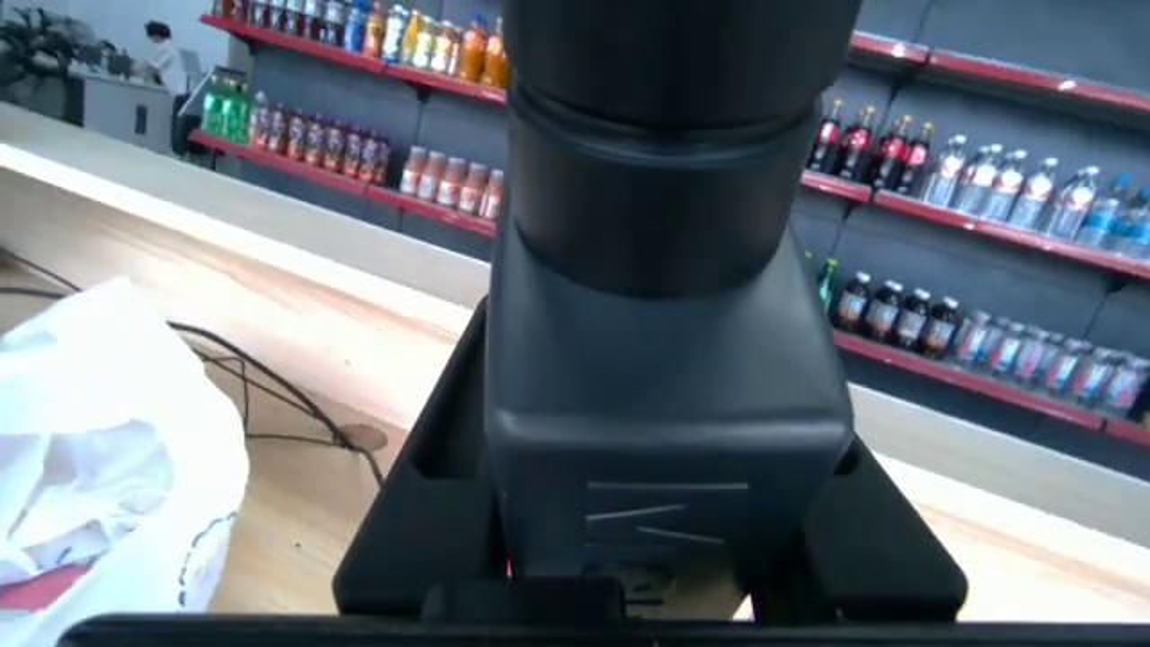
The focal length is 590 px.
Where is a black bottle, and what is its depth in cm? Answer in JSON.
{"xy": [911, 315], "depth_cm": 154.6}
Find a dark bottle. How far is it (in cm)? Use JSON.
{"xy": [856, 137], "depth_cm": 155.9}
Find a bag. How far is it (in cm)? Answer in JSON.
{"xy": [121, 430], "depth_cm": 37.6}
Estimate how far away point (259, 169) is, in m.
1.913
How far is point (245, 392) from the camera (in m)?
0.526
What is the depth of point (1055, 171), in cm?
149.9
